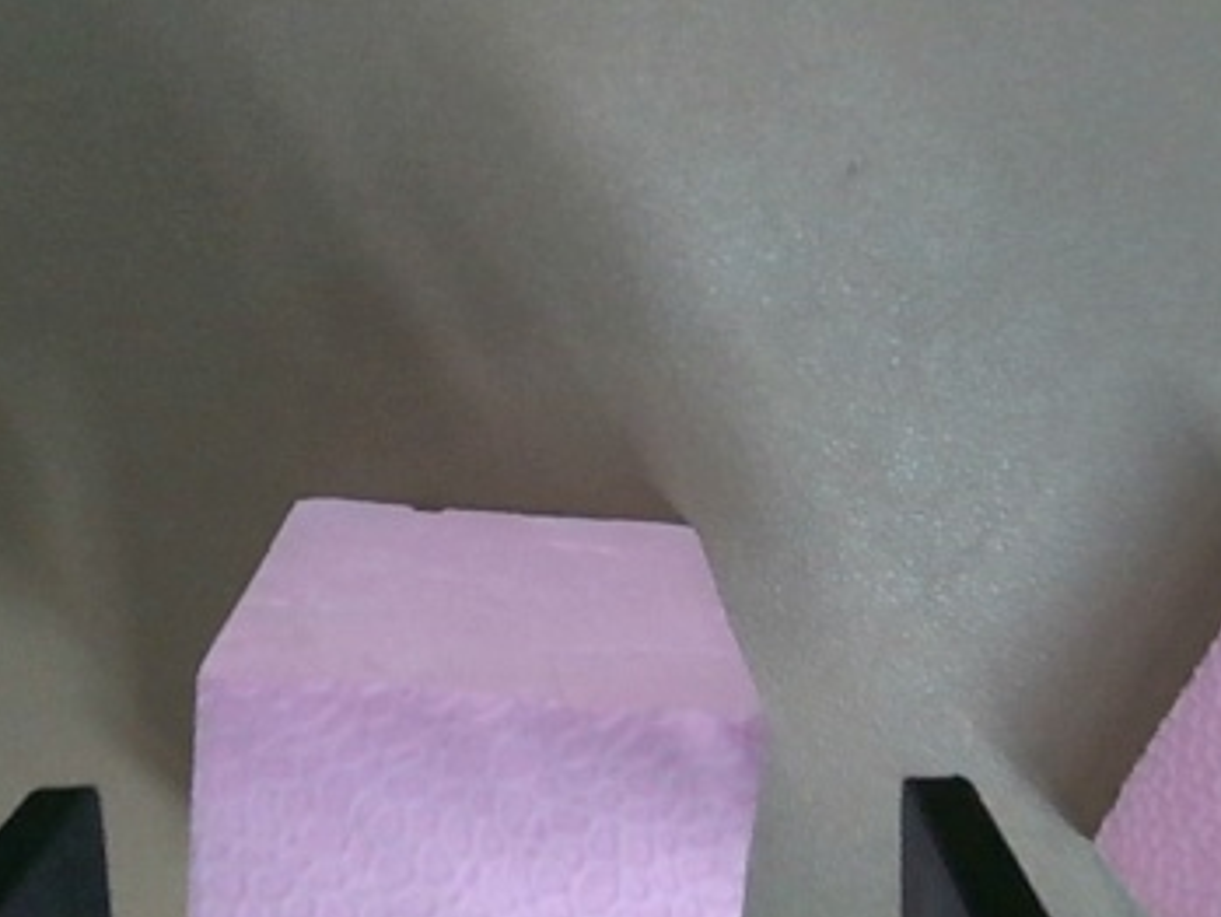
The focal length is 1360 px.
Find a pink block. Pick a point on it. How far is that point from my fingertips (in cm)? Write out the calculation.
Where the fingertips would meet: at (507, 799), depth ≈ 16.4 cm
Pink block: at (474, 775), depth ≈ 14.1 cm
Ahead = object depth − fingertip depth = 14.1 − 16.4 = -2.3 cm
Right of the fingertips ≈ -0.2 cm
Down from the fingertips ≈ -1.1 cm
Total distance = √(ahead² + right² + down²) = √((-2.3)² + (-0.2)² + (-1.1)²) = 2.6 cm
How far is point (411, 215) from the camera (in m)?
0.193
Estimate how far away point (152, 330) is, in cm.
19.3
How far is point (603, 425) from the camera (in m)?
0.200
